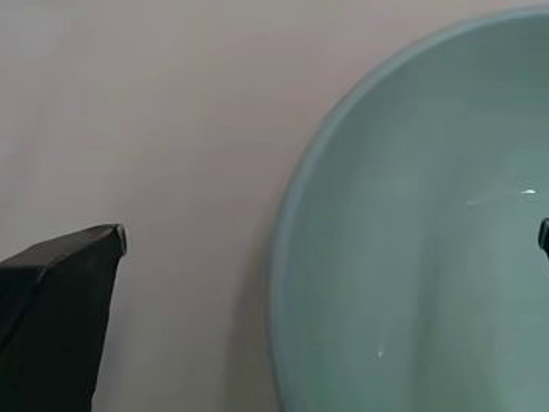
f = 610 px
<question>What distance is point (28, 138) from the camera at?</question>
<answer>17.6 centimeters.</answer>
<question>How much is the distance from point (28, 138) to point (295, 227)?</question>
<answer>10.3 centimeters.</answer>
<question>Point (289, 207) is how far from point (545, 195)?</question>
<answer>7.6 centimeters.</answer>
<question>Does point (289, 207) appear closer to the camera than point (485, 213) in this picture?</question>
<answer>Yep.</answer>
